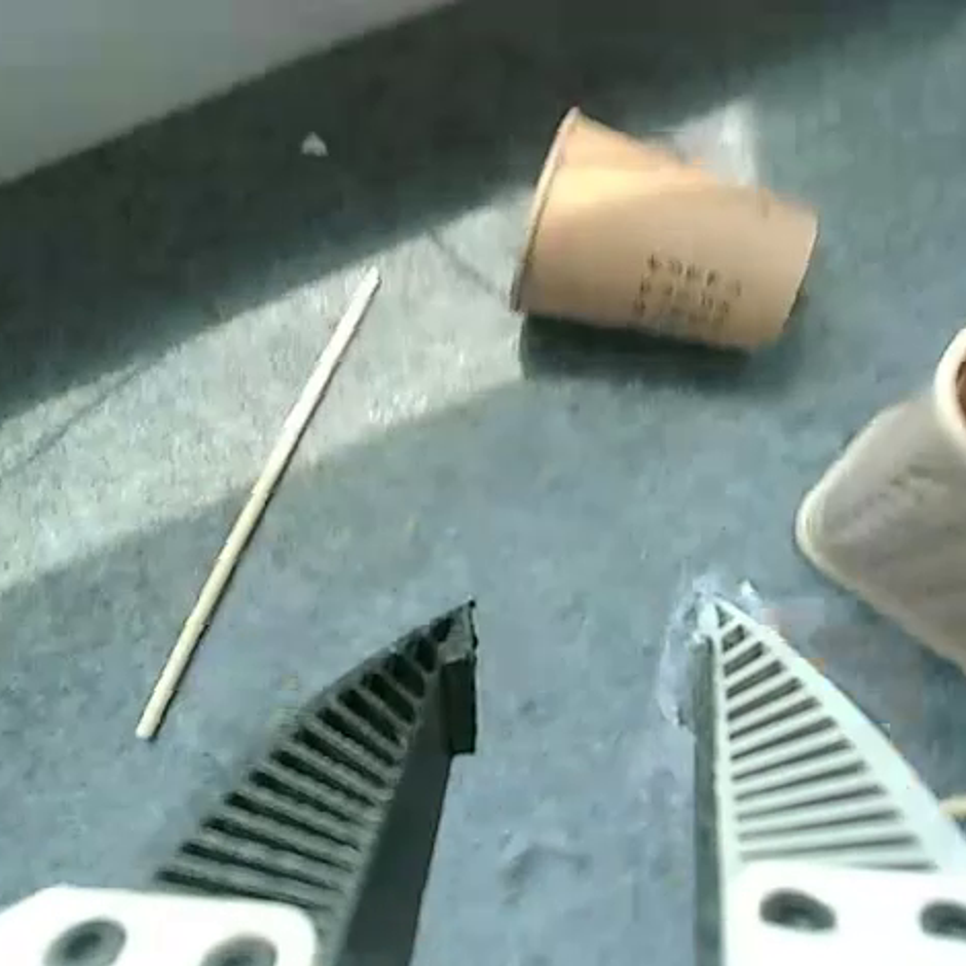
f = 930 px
The longest measurement of the paper cup at [644, 245] is around 3.4 inches.
The paper cup at [644, 245] has a width of 2.3 inches.
Relative to the camera, the paper cup at [644, 245] sits at a depth of 11.4 inches.
